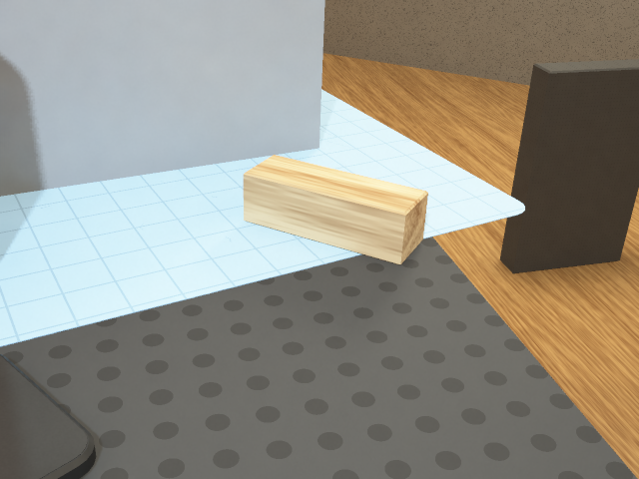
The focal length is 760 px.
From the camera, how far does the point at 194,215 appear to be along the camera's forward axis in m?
0.394

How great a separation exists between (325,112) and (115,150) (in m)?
0.176

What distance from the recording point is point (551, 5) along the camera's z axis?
10.843ft

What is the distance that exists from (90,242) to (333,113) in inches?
9.27

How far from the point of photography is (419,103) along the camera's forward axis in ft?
10.502

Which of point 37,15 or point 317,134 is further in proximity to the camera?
point 317,134

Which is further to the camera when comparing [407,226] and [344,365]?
[407,226]

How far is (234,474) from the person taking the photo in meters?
0.238

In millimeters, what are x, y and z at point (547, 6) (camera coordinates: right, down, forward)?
(1000, -1022, 3314)

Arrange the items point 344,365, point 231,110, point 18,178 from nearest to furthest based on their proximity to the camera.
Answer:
point 344,365
point 18,178
point 231,110

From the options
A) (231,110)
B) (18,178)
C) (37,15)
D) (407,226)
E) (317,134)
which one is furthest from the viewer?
(317,134)

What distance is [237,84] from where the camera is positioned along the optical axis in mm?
438

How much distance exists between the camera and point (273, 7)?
42.7 centimetres

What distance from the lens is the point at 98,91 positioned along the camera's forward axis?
0.403m

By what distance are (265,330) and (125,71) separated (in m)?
0.181

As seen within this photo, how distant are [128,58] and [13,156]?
0.079 metres

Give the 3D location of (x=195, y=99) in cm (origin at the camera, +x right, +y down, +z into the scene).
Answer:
(-7.1, -8.0, 43.0)

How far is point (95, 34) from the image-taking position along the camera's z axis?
390 millimetres

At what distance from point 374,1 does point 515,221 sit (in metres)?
2.043

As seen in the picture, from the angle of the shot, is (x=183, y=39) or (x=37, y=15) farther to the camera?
(x=183, y=39)

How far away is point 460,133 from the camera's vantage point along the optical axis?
2897 mm

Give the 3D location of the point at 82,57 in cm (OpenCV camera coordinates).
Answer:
(-12.3, -9.4, 39.2)

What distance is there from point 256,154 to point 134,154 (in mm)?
75
